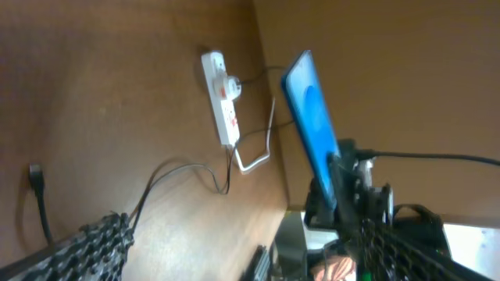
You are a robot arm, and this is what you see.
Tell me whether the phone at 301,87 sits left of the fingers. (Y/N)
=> N
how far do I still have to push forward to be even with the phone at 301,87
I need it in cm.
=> 16 cm
